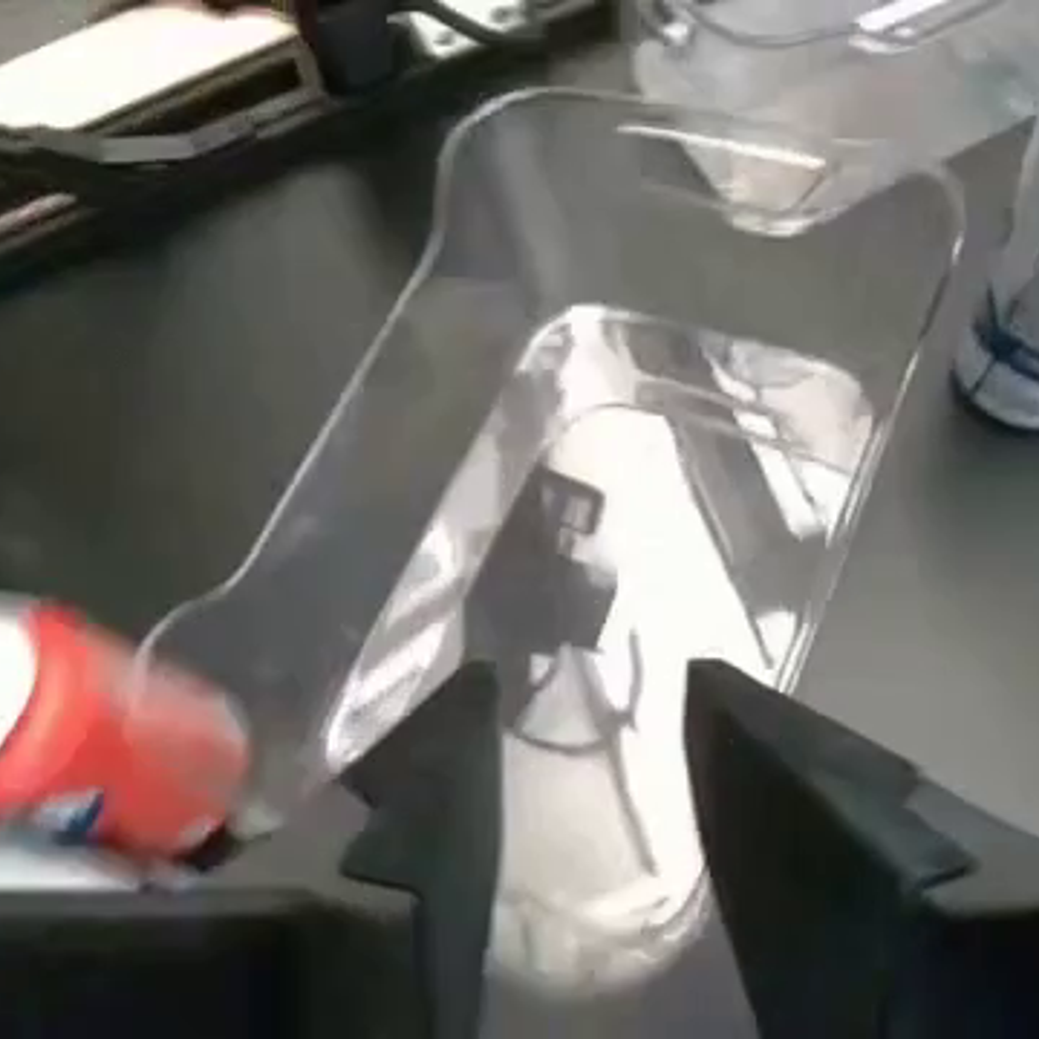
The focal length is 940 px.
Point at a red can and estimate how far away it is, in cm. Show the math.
Location: (12, 717)
Edge pixels: (30, 820), (77, 617)
Span in the image = sqrt((77 - 30)**2 + (820 - 617)**2) = 208 px
Physical span ~ 5.8 cm
Distance from the camera = focal length * physical span / span in the image = 940 * 5.8 / 208 = 26.2 cm
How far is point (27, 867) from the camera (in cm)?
25.3
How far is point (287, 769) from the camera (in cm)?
35.4
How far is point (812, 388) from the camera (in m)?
0.371
